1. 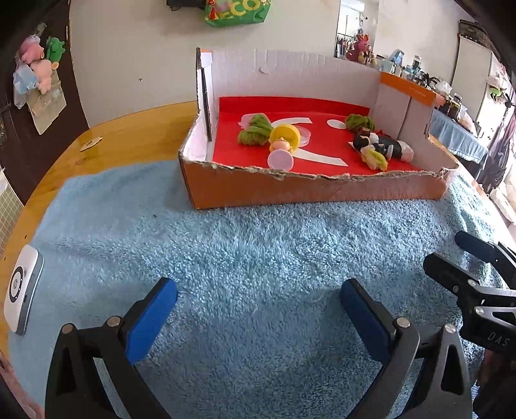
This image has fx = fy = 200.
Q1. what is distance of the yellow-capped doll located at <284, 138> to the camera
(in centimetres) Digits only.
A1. 18.1

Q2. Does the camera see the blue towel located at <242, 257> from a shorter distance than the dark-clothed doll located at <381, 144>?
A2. Yes.

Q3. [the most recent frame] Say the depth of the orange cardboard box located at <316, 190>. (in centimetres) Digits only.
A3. 13.1

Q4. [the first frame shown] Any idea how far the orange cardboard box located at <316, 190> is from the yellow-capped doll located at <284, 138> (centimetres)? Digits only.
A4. 8.0

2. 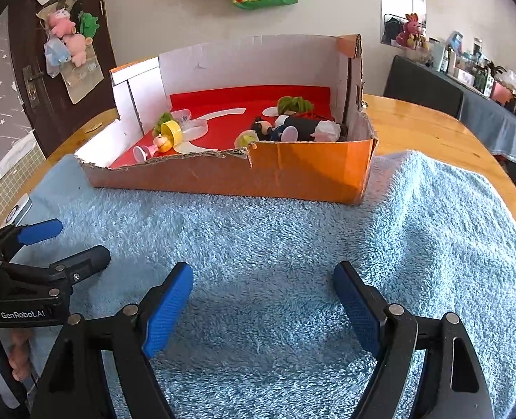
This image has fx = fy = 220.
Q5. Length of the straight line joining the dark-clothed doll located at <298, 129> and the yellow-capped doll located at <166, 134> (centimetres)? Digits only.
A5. 14.3

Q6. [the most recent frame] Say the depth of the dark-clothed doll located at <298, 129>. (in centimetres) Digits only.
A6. 19.2

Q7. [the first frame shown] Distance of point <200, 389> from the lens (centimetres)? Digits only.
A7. 7.2

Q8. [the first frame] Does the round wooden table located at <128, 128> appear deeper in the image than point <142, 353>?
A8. Yes.

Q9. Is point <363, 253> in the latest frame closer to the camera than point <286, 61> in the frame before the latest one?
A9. Yes.

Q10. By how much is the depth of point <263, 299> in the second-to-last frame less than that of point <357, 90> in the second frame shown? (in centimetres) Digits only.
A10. 4.6

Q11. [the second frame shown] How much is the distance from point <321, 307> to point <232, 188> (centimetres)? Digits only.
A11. 10.2

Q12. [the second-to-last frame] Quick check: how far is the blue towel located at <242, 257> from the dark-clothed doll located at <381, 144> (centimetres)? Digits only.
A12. 20.5

